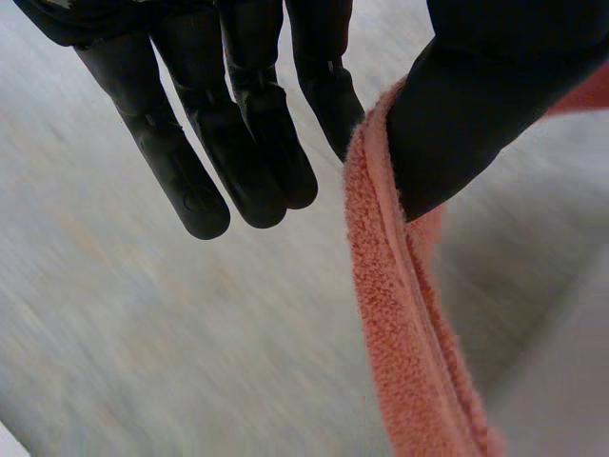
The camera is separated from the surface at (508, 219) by 59 cm.
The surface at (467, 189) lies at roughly 60 cm from the camera.
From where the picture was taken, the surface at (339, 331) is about 54 cm away.
